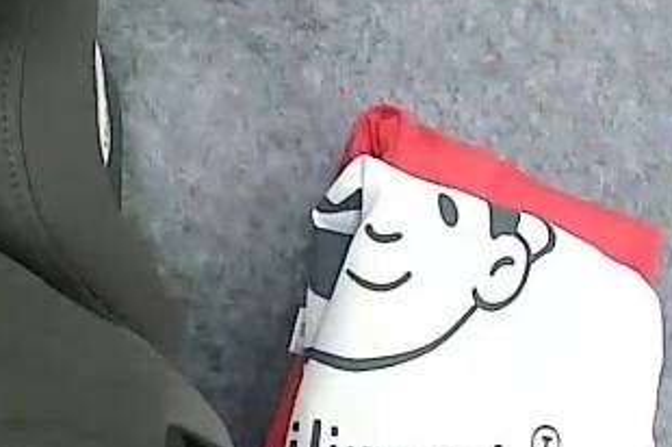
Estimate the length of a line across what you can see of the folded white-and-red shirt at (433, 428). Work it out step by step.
Real size ≈ 13.3 cm
Opposite edges: (268, 436), (654, 419)
Size in the image = sqrt((654 - 268)^2 + (436 - 419)^2) = 386 px
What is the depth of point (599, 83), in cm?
40.9
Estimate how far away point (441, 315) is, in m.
0.29
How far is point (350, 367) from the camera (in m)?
0.28
